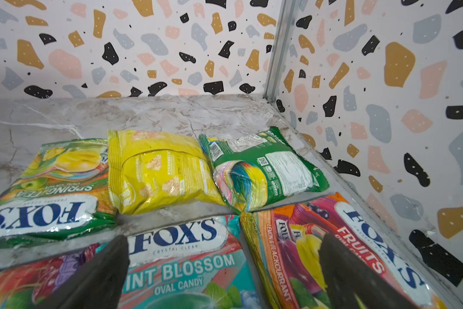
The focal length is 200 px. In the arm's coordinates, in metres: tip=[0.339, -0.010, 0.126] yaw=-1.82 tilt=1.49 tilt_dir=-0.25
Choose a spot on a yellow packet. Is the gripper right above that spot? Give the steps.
Yellow packet: pixel (160, 174)
Going straight down, the gripper lands: below the picture
Offset right in the picture ≈ -0.068 m
Offset up in the picture ≈ 0.108 m
Picture right, in the arm's axes = (cos(yaw), sin(yaw)) = (cos(-1.82), sin(-1.82)) = (-0.247, -0.969)
Picture up, in the arm's axes = (-sin(yaw), cos(yaw)) = (0.969, -0.247)
Move = offset right × picture right + offset up × picture up = -0.068 × (-0.247, -0.969) + 0.108 × (0.969, -0.247) = (0.121, 0.039) m
Target = tip + move = (0.339, -0.010) + (0.121, 0.039) = (0.460, 0.029) m
Length of the move = √(0.121² + 0.039²) = 0.127 m
Lined up (within 0.02 m)? 0.127 ≥ 0.02, so no
